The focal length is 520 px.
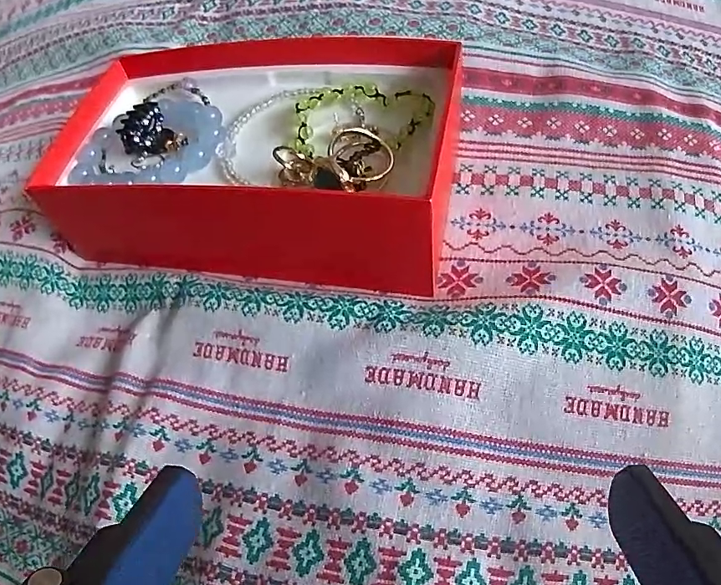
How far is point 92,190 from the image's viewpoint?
0.183 m

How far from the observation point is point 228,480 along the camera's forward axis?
0.172m

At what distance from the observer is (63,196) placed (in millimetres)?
191

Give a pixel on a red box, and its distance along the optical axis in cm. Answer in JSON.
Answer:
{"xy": [249, 243], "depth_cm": 19.2}

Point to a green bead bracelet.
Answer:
(337, 94)

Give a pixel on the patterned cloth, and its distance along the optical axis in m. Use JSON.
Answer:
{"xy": [591, 390], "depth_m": 0.166}

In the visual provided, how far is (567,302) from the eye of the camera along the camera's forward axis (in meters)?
0.178

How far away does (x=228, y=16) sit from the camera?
0.993ft

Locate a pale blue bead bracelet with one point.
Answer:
(89, 155)

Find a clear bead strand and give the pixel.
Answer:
(240,144)

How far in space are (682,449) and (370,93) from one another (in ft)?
0.613

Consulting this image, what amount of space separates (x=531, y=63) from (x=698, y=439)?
0.208m

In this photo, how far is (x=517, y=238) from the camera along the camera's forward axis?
20.8cm

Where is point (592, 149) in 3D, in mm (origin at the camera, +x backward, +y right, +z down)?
(-227, 112, -72)

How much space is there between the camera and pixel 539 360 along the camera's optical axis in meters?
0.172

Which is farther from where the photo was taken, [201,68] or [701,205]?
[201,68]

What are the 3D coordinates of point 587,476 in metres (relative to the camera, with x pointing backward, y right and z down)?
(-0.155, 0.077, 0.063)

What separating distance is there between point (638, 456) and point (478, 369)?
0.216ft

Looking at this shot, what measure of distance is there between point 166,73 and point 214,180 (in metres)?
0.089

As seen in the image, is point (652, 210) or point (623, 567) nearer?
point (623, 567)

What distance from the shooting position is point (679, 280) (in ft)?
0.578

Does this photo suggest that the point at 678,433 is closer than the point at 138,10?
Yes
